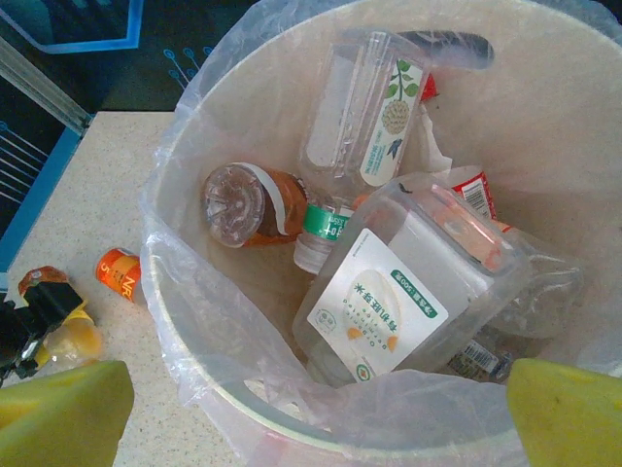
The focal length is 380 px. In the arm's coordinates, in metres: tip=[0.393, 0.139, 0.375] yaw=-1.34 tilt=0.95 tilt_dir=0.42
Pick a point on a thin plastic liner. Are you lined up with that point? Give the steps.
Thin plastic liner: at (532, 114)
Going straight down, the gripper lands at: (364, 400)
Gap right in the image ≈ 0.114 m
Gap up in the image ≈ 0.170 m
Image right, in the arm's axes = (cos(yaw), sin(yaw)) = (cos(-1.34), sin(-1.34)) = (0.229, -0.973)
Image up, in the arm's axes = (-sin(yaw), cos(yaw)) = (0.973, 0.229)
Move = gap right × image right + gap up × image up = 0.114 × (0.229, -0.973) + 0.170 × (0.973, 0.229) = (0.192, -0.072) m
New position = tip + move = (0.393, 0.139) + (0.192, -0.072) = (0.585, 0.067) m
Length of the move = √(0.192² + (-0.072)²) = 0.205 m
Lined up (within 0.02 m)? 0.205 ≥ 0.02, so no
